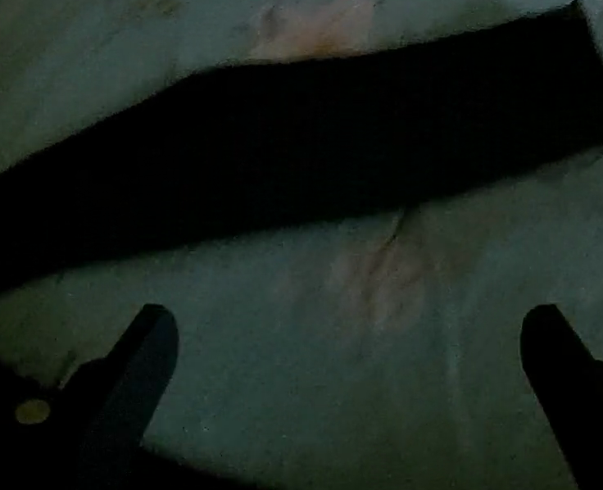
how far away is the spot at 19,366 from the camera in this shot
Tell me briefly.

Maybe 24.1 cm.

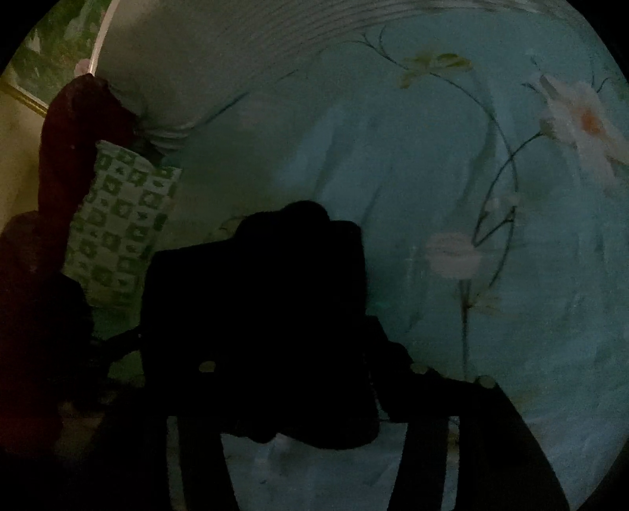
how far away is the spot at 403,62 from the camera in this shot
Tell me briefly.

Maybe 14.8 cm.

